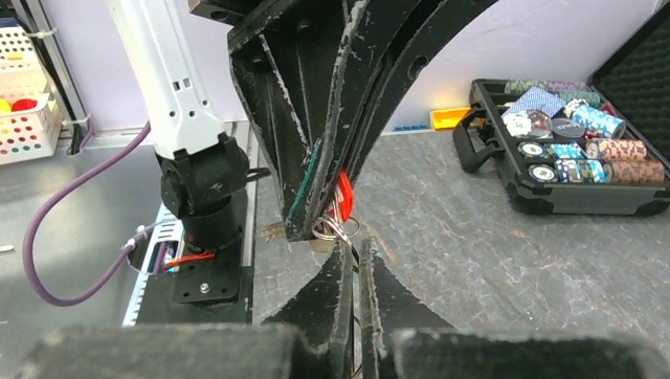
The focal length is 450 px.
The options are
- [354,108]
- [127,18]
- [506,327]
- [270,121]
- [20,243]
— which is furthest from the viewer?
[20,243]

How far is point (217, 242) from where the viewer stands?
0.54m

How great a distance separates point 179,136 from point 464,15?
35.5cm

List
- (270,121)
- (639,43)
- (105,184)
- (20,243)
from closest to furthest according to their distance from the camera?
1. (270,121)
2. (20,243)
3. (105,184)
4. (639,43)

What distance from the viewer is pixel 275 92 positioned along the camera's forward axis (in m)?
0.18

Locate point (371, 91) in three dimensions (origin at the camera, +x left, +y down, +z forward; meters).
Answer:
(-0.013, -0.034, 0.155)

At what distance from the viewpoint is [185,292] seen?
0.50 m

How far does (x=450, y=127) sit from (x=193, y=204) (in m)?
0.50

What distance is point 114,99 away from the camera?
30.41 inches

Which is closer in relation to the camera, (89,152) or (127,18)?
(127,18)

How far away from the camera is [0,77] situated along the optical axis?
78.4 centimetres

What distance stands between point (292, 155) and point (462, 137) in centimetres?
59.3

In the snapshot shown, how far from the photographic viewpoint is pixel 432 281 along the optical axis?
0.51 metres

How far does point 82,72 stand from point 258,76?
0.69 meters

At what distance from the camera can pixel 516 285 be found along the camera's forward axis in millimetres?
496

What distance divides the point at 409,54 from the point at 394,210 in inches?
18.36

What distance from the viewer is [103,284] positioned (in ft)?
1.62

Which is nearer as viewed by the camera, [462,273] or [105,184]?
[462,273]

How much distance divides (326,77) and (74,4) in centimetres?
67.8

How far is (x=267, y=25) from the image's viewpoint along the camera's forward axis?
0.16 m

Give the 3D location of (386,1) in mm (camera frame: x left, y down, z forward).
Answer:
(-15, -55, 132)

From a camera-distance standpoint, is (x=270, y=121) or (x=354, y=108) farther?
(x=270, y=121)

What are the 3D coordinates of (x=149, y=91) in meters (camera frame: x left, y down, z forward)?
(0.173, -0.092, 0.435)
